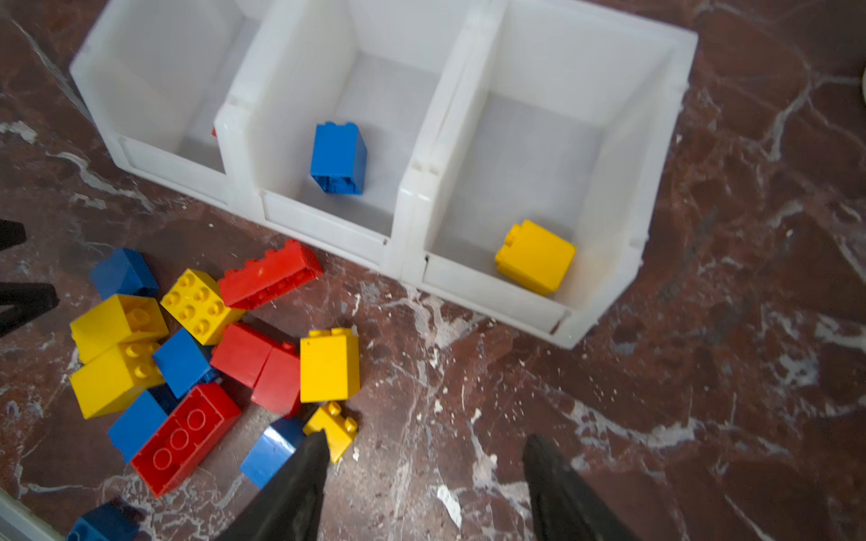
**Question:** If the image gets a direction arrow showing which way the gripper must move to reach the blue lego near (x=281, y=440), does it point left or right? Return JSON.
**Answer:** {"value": "left"}

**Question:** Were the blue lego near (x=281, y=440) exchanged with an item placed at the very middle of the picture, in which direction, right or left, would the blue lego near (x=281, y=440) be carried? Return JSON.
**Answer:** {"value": "right"}

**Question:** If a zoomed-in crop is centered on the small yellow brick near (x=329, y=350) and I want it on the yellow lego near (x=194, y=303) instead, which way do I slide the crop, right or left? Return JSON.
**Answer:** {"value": "left"}

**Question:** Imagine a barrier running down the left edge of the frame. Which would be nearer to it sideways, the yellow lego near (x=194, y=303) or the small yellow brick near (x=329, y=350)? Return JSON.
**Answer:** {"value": "the yellow lego"}

